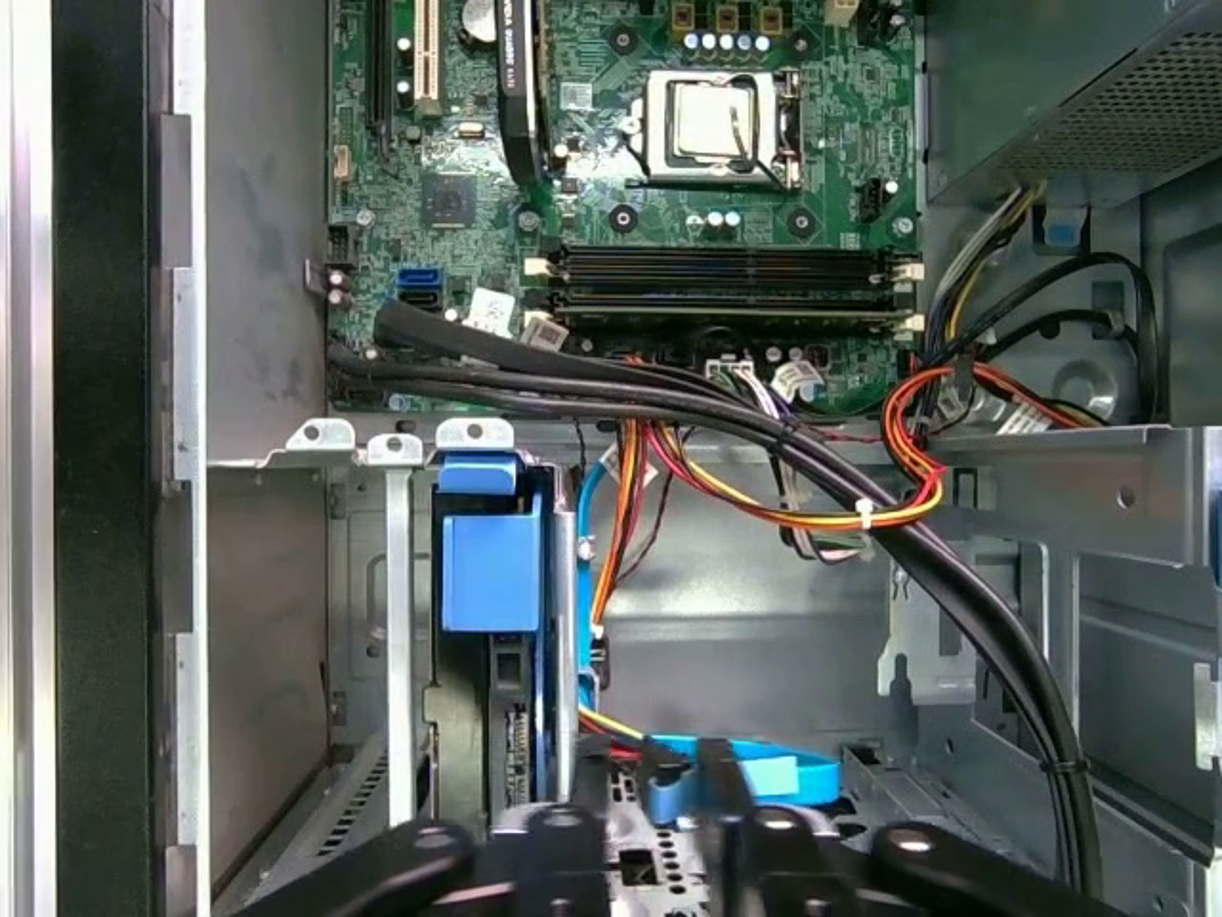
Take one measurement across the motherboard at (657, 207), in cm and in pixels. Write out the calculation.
Real size ≈ 24.5 cm
Opposite edges: (331, 207), (915, 207)
Apparent size = 915 − 331 = 584 px
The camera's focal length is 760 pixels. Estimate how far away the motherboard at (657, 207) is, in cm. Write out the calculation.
Distance = focal length × real size ÷ apparent size = 760 × 24.5 ÷ 584 = 31.9 cm
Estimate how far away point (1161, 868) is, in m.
0.188
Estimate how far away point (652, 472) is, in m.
0.327
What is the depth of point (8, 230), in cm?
31.7
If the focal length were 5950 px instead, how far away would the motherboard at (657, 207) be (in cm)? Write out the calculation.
Distance = focal length × real size ÷ apparent size = 5950 × 24.5 ÷ 584 = 249.6 cm
